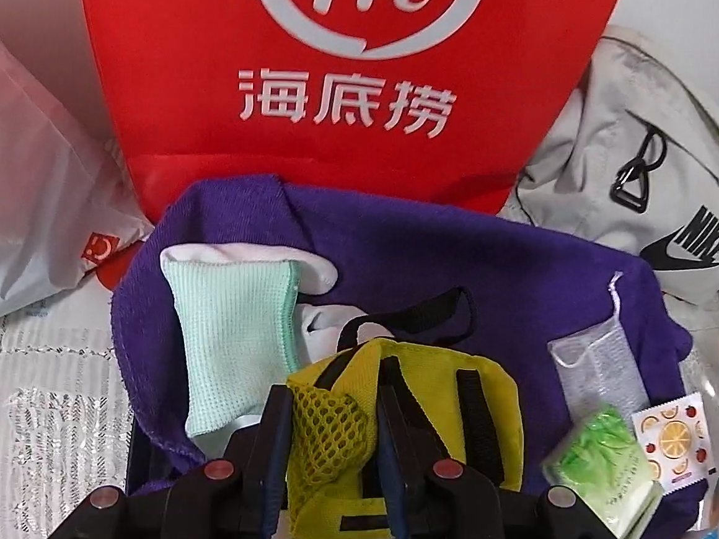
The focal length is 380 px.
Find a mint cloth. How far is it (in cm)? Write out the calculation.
Position in the image: (235, 310)
Opposite edges: (184, 345), (293, 329)
Apparent size = sqrt((293 - 184)^2 + (345 - 329)^2) = 110 px
Actual size: about 4.6 cm
Depth = focal length * actual size / apparent size = 380 * 4.6 / 110 = 15.9 cm
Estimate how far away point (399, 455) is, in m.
0.083
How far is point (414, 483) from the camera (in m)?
0.073
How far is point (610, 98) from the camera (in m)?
0.177
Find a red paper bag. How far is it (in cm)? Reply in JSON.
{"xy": [366, 30], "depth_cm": 11.9}
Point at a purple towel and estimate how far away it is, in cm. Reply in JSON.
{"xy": [538, 285], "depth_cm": 22.5}
